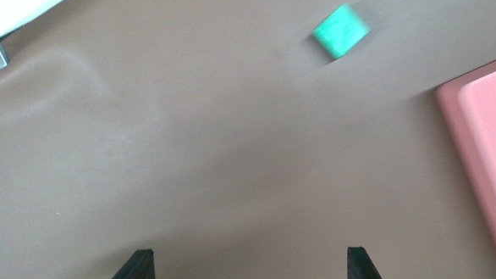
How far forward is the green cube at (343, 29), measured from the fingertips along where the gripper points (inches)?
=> 10.7in
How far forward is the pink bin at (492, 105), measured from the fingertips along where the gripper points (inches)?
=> 11.7in
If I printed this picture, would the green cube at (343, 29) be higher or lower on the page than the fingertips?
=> higher
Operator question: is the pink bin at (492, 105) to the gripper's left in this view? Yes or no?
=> no
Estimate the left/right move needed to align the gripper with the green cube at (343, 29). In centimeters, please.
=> right: 10.3cm
